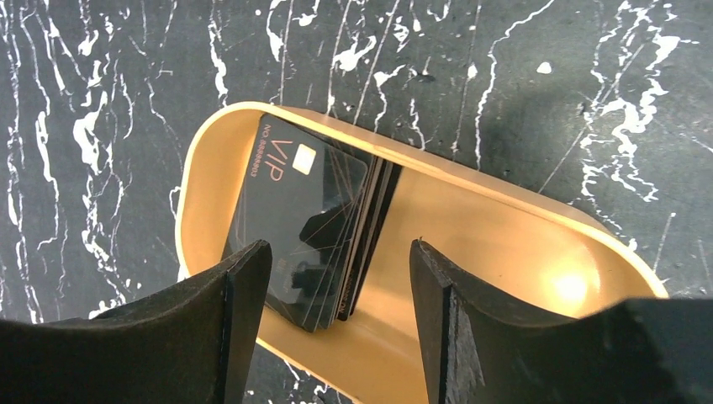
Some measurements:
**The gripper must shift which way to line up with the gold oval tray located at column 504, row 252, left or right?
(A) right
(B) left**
A

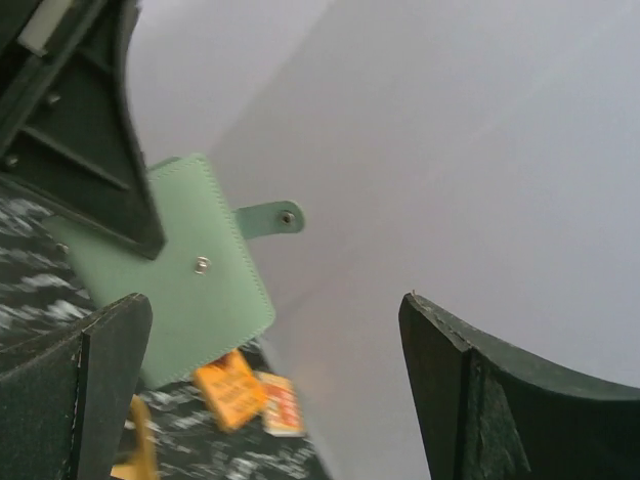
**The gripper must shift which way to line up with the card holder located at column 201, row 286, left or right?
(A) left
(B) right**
A

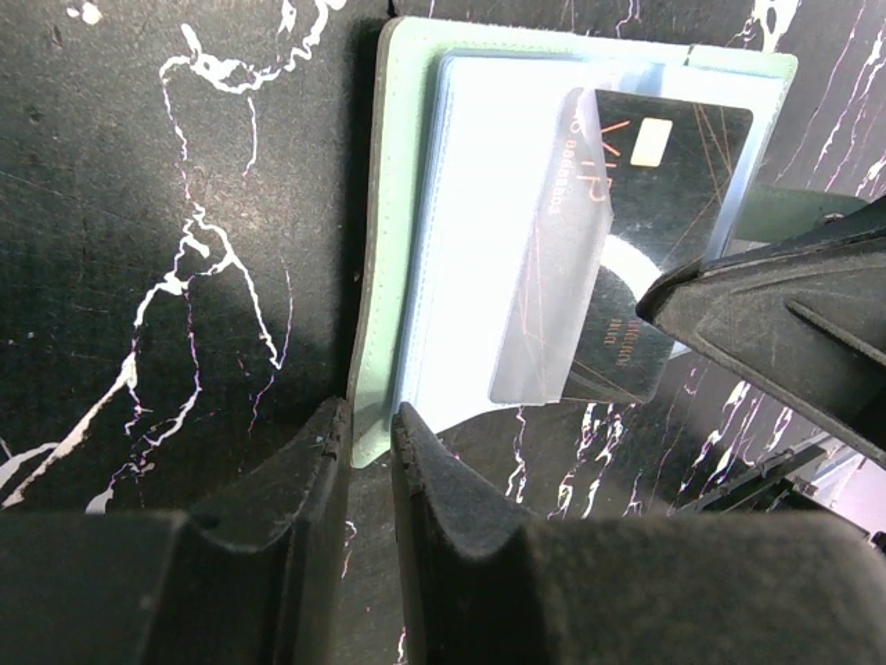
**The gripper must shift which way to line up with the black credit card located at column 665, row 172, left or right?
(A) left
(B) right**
B

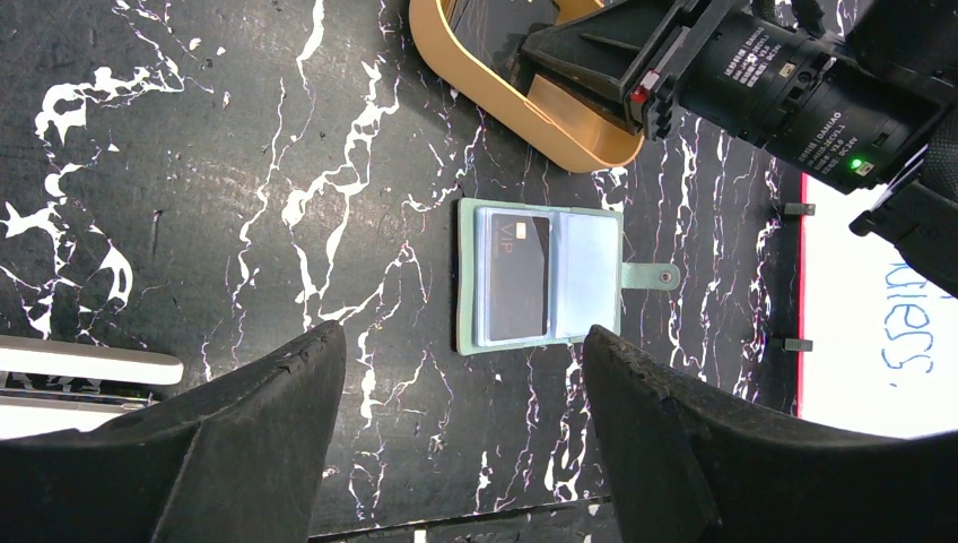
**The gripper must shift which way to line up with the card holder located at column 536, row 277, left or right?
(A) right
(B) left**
A

